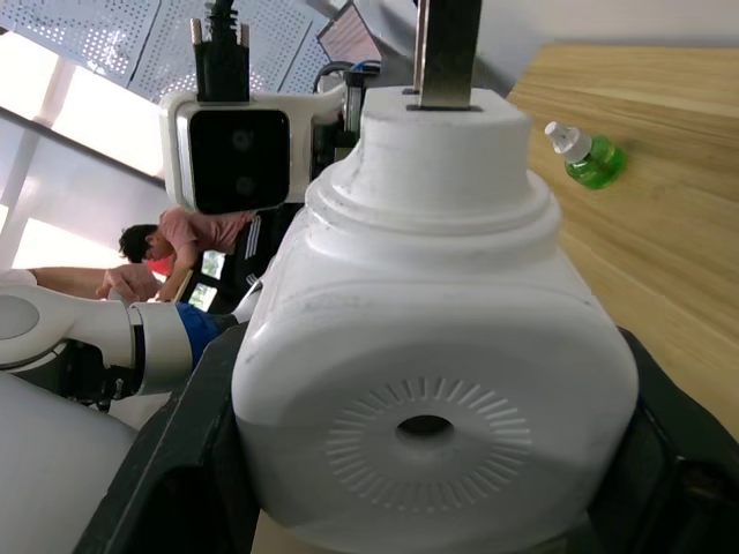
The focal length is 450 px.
The depth of the point at (x=290, y=186) is 21.8 centimeters.
From the look of it, the point at (x=283, y=359) is 5.7 centimeters from the camera.
Along the camera's viewing axis, the point at (x=629, y=454) is 6.6 centimeters out.
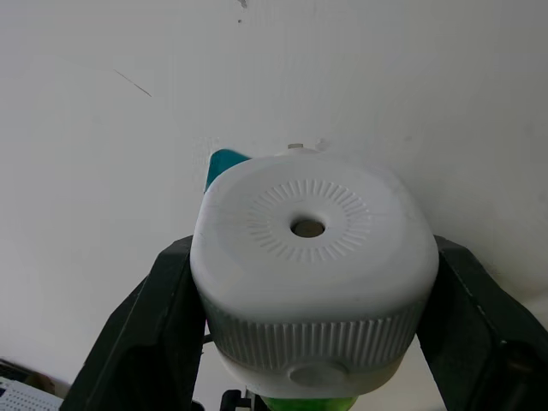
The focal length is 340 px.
The depth of the point at (x=409, y=292) is 6.4 centimeters.
From the look of it, the point at (x=247, y=316) is 6.3 centimeters from the camera.
Along the camera's viewing axis, the point at (x=321, y=44) is 22.3 centimeters out.
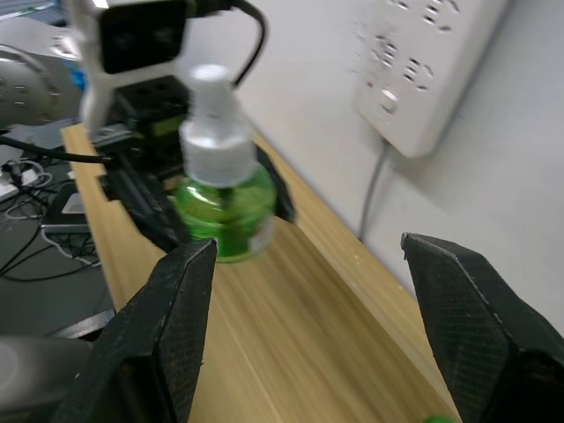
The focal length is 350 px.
The depth of the point at (x=320, y=381) is 34.6 centimeters.
From the look of it, the point at (x=401, y=374) is 34.3 centimeters from the camera.
Along the camera's viewing axis, the point at (x=479, y=334) is 6.6 centimeters out.
